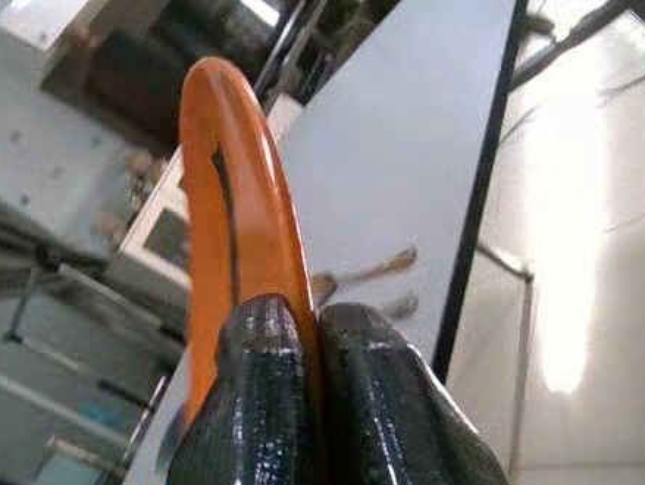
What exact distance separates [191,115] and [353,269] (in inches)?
15.52

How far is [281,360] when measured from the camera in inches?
2.77

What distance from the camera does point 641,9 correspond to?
3.003 ft

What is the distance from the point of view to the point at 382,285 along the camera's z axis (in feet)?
1.595

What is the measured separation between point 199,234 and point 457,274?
258mm

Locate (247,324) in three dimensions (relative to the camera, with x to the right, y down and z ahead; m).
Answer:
(-0.010, 0.011, 0.079)

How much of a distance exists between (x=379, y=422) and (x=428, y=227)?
420 mm

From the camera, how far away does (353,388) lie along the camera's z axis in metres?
0.070

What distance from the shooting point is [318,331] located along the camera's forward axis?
0.086m

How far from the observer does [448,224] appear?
0.453 m

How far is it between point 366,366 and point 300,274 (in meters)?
0.026

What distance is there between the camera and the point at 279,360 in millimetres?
70

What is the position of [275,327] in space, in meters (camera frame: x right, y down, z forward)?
(-0.006, 0.011, 0.078)

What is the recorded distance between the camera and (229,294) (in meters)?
0.159

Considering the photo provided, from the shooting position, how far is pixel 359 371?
7.1cm

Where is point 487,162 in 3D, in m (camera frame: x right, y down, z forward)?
(0.125, -0.061, 0.474)
